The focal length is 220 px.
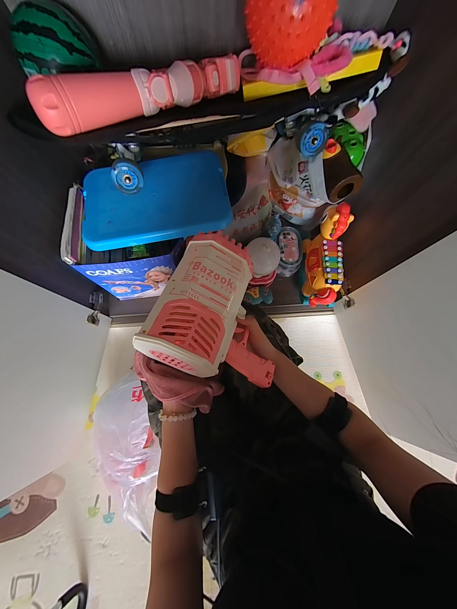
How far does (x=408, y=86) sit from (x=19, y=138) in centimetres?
81.8

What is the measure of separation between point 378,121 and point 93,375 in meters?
1.07

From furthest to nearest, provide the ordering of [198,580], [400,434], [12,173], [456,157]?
[400,434] → [12,173] → [456,157] → [198,580]

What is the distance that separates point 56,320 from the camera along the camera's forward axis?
0.55 metres

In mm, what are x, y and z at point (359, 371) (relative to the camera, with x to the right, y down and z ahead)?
(427, 218, 704)

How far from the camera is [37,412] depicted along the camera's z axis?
0.54 metres

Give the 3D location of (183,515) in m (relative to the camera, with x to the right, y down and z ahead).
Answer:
(-0.064, 0.300, 0.307)

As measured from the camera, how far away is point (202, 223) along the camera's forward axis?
0.56 metres

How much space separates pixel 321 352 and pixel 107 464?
73.5 cm

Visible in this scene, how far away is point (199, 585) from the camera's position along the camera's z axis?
0.919 feet

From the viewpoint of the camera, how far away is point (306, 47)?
1.348 feet

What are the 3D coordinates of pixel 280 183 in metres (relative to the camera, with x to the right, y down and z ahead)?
(0.156, -0.364, 0.651)

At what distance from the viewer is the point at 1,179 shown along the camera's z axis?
0.40 meters

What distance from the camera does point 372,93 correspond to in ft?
1.54

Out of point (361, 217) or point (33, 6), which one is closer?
point (33, 6)

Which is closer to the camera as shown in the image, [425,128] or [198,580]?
[198,580]

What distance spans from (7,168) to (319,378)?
988 mm

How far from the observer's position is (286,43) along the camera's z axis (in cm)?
39.5

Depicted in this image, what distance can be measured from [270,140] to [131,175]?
39.9 cm

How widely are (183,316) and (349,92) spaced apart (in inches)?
24.58

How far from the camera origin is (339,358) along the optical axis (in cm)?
78.9

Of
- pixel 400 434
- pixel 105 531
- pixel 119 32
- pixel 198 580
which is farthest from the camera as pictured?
pixel 105 531
